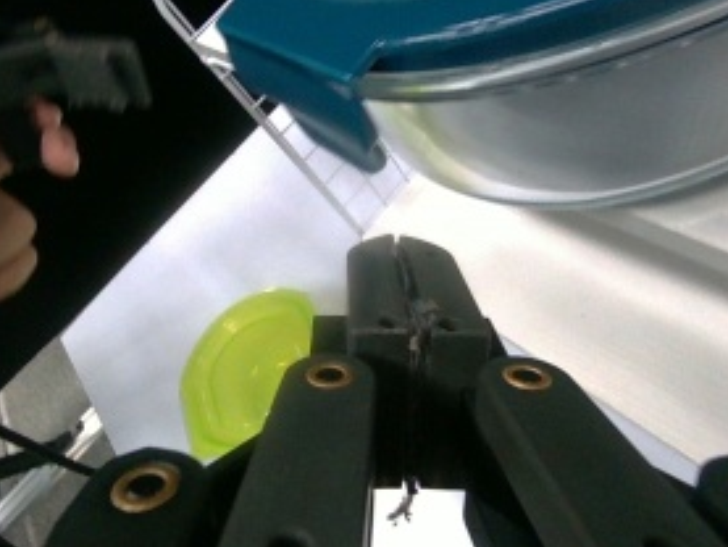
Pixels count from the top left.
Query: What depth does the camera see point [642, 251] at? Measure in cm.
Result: About 31.7 centimetres from the camera.
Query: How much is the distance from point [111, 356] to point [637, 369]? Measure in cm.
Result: 42.1 centimetres or so.
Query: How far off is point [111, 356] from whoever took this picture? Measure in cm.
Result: Approximately 50.3 centimetres.
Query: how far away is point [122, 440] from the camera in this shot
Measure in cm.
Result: Somewhere near 44.6 centimetres.
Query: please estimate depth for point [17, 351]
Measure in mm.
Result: Approximately 1347 millimetres.
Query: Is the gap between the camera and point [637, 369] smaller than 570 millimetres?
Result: Yes
